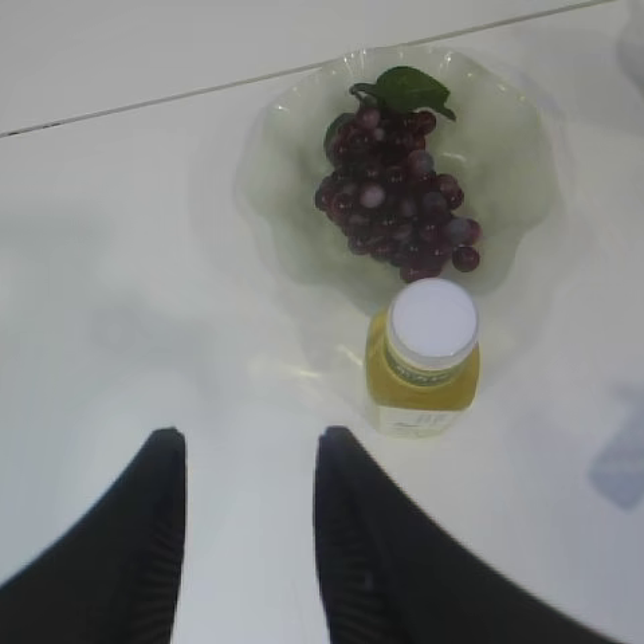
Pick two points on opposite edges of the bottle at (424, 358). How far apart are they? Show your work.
Actual span ≈ 5.8 cm
Endpoints: (366, 358), (478, 358)
Apparent span = 478 - 366 = 112 px
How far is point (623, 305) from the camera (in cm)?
48.2
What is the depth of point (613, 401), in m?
0.463
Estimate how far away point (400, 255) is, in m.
0.477
